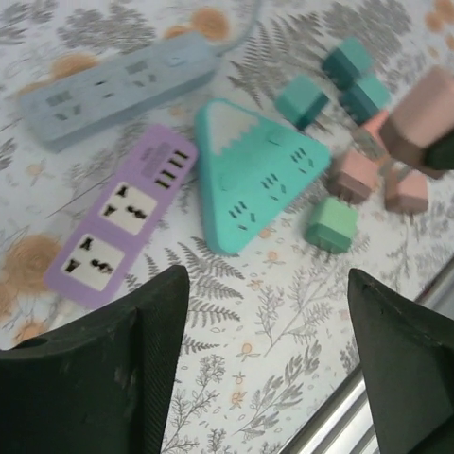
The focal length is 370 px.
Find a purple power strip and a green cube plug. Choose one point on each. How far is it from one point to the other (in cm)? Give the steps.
Purple power strip: at (121, 227), depth ≈ 29.1 cm
Green cube plug: at (332, 223), depth ≈ 36.2 cm
Gap in the image plane ≈ 17.9 cm
Depth gap = 36.2 − 29.1 = 7.1 cm
Straight-line distance = √(gap in the image plane² + depth gap²) = √(17.9² + 7.1²) = 19.3 cm
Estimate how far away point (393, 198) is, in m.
0.410
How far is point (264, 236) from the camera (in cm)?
36.4
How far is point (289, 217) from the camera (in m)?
0.378
